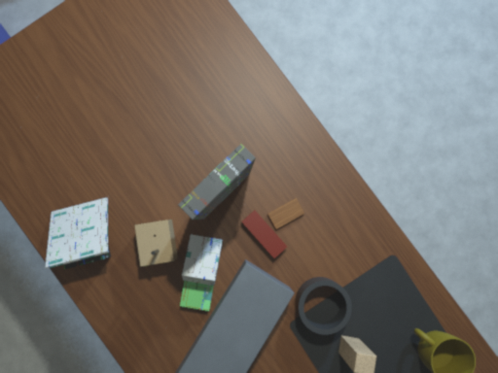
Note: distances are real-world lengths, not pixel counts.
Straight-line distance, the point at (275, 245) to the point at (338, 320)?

17.4 cm

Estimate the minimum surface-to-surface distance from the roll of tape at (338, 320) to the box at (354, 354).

2.6 cm

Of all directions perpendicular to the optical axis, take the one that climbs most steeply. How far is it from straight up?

86°

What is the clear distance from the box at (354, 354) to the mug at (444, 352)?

9.4 cm

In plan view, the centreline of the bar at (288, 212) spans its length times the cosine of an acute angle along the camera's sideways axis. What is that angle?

29°

